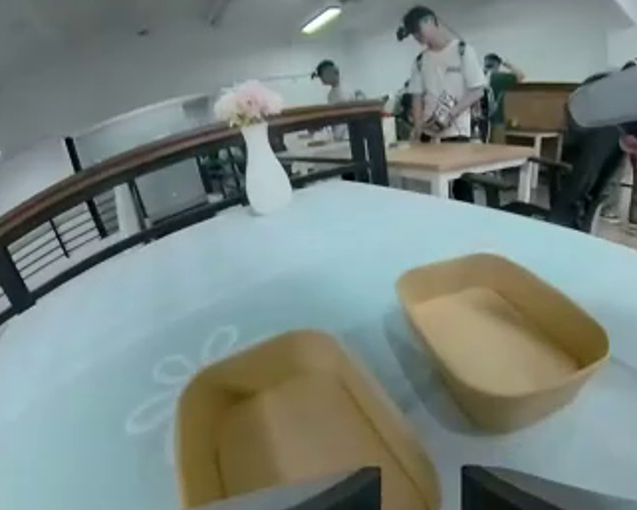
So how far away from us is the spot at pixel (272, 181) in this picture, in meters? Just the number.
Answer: 0.725
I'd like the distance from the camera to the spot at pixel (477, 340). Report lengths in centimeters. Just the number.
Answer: 21.1
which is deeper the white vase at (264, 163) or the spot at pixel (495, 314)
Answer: white vase at (264, 163)
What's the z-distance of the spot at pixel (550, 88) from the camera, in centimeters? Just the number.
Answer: 309.8
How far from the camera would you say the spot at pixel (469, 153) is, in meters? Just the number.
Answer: 1.303
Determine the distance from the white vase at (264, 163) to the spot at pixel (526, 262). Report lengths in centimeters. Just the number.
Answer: 58.9
